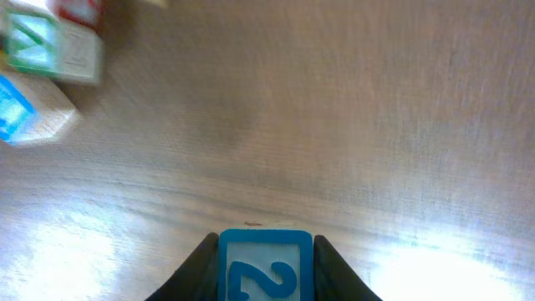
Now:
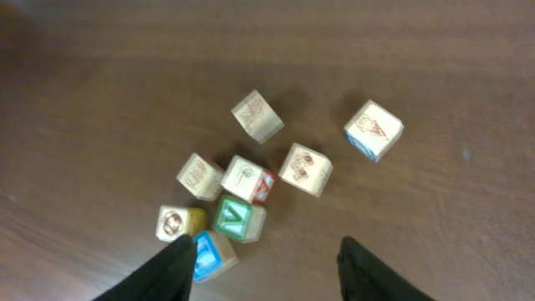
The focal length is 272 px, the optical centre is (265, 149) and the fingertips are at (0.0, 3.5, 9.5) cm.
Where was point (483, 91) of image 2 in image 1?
out of view
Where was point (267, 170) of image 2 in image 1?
out of view
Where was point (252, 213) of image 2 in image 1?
[63, 33]
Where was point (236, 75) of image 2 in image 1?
out of view
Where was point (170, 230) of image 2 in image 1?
out of view
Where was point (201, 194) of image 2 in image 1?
out of view
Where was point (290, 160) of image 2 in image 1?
out of view
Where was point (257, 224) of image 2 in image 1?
[88, 57]
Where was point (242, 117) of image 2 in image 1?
out of view
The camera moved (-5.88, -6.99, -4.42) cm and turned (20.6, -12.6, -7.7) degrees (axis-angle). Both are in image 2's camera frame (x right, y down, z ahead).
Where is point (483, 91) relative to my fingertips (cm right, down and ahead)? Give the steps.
In image 1: out of view, so can't triangulate
Estimated depth ≈ 21.5 cm
Right of the camera ≈ 17.5 cm
Down from the camera ≈ -4.6 cm
Offset = (right, down, depth) - fingertips = (17.5, -4.6, 21.5) - (0.0, 3.5, 9.5) = (17.5, -8.1, 12.0) cm
Between the fingers? no
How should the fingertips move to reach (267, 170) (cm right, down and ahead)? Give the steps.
In image 1: out of view, so can't triangulate
Estimated depth ≈ 24.1 cm
Right of the camera = (x - centre x) * depth / focal length = (267 - 265) * 24.1 / 272 = 0.2 cm
Down from the camera = (y - centre y) * depth / focal length = (170 - 149) * 24.1 / 272 = 1.9 cm
Offset = (right, down, depth) - fingertips = (0.2, 1.9, 24.1) - (0.0, 3.5, 9.5) = (0.2, -1.6, 14.6) cm
Between the fingers? no
